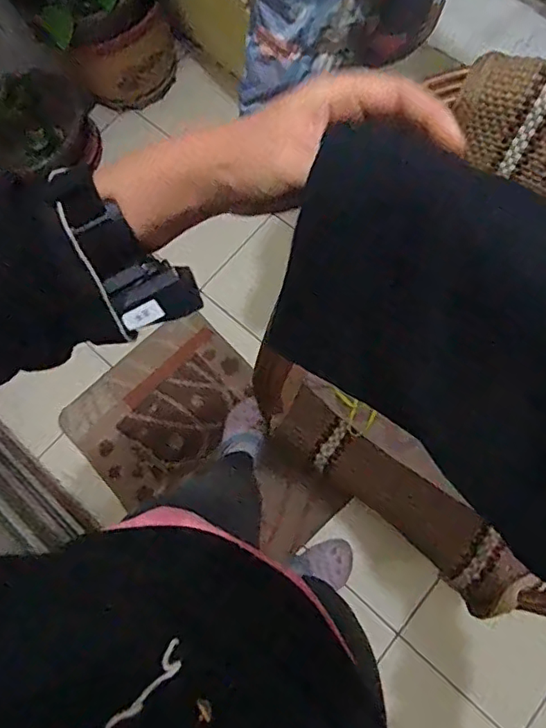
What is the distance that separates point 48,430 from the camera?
1398 mm

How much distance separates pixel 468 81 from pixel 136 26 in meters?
0.925

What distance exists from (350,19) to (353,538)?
3.709 ft

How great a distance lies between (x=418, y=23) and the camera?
535mm

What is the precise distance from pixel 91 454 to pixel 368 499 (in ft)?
2.237

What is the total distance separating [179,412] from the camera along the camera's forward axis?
1397 millimetres

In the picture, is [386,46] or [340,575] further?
[340,575]

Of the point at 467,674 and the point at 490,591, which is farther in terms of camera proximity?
the point at 467,674

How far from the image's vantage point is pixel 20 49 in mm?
1292

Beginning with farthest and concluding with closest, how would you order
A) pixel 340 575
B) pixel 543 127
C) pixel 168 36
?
pixel 168 36, pixel 340 575, pixel 543 127

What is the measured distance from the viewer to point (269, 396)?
0.821m

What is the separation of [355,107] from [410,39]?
14.68 inches

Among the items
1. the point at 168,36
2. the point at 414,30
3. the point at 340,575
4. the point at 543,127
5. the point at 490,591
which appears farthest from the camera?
the point at 168,36

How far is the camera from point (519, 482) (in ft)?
1.094

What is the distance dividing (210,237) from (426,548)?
0.905m

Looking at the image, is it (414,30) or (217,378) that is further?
(217,378)

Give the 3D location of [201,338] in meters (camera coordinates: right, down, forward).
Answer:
(-0.180, -0.068, 1.407)

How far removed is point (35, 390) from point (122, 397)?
21.0cm

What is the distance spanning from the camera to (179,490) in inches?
51.90

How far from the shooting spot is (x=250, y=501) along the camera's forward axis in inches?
49.78

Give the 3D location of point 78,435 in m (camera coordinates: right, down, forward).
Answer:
(-0.478, 0.175, 1.395)

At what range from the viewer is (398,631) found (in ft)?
4.103

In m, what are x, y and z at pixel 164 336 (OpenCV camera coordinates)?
(-0.276, -0.072, 1.419)
